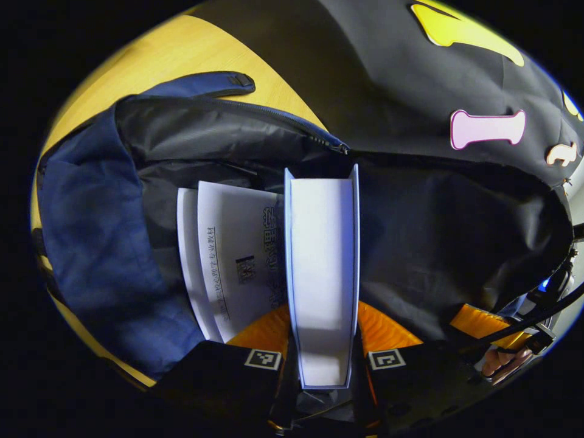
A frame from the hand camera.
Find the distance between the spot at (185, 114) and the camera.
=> I'd estimate 10.0 cm.
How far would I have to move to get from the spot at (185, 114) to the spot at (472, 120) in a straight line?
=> Just about 57.5 cm.
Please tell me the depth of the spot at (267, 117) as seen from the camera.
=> I'd say 13.1 cm.
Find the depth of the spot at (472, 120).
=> Estimated at 25.3 cm.
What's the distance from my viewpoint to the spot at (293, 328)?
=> The depth is 9.7 cm.
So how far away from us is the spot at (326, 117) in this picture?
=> About 45.8 cm.
